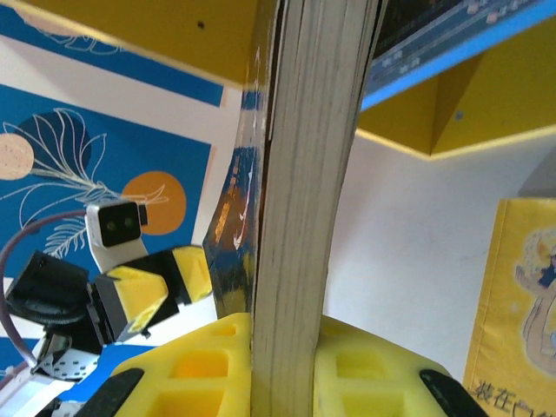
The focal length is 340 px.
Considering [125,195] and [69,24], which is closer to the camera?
[69,24]

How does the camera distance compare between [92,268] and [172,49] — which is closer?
[172,49]

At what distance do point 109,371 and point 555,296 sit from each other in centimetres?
88.0

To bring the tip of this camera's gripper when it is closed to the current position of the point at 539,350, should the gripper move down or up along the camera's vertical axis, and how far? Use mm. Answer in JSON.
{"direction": "down", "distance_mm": 63}

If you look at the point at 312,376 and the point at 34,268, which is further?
the point at 34,268

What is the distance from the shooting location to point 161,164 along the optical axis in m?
0.877

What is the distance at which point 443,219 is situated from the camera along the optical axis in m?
0.345

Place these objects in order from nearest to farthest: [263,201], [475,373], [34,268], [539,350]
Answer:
1. [263,201]
2. [539,350]
3. [475,373]
4. [34,268]

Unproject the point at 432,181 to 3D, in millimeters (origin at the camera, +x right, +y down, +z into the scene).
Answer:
(169, -30, 369)

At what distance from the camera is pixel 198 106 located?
3.039ft

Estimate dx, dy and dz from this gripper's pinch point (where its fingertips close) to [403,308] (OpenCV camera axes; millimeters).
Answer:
(136, 75, 274)

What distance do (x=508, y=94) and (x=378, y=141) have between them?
0.382 feet

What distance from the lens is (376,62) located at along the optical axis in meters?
0.215

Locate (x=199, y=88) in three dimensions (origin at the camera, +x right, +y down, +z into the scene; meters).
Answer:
(-0.210, -0.329, 0.931)

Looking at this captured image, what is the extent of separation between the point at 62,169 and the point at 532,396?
2.948 feet

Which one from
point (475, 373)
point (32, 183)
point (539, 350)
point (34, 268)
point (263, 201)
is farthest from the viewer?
point (32, 183)

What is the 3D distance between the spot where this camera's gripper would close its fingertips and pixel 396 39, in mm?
181

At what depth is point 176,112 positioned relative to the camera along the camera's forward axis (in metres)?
0.903

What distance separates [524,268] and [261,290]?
269mm

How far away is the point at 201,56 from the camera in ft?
0.884

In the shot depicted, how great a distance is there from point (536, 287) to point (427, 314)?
0.114 metres

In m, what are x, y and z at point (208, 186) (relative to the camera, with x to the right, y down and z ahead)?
(-0.181, -0.060, 0.922)

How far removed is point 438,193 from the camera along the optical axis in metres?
0.358

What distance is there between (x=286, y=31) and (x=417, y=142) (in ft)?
1.118

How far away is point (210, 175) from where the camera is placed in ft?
3.039

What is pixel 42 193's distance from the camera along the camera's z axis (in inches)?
30.22

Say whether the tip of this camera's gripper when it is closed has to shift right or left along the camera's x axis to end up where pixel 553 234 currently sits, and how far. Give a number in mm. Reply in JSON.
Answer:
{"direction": "right", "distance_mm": 194}
